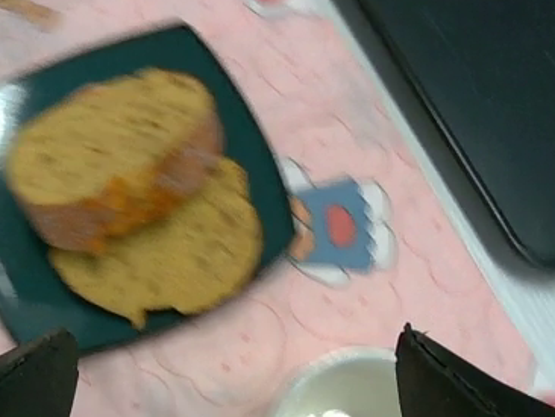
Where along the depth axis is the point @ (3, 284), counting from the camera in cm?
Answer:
~33.1 centimeters.
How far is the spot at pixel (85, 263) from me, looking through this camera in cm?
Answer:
~31.5 centimeters.
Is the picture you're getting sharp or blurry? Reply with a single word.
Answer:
Blurry
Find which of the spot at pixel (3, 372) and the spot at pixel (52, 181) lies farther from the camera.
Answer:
The spot at pixel (52, 181).
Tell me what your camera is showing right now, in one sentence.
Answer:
Two slices of what looks like bread or cake sit on a dark square plate on a patterned cloth, with part of a white round object below and a black object at the upper right.
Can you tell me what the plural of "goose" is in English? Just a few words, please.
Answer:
It's "geese".
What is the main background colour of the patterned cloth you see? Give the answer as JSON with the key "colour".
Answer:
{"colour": "pink"}
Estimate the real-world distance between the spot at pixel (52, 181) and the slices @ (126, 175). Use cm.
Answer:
~4.0 centimeters.
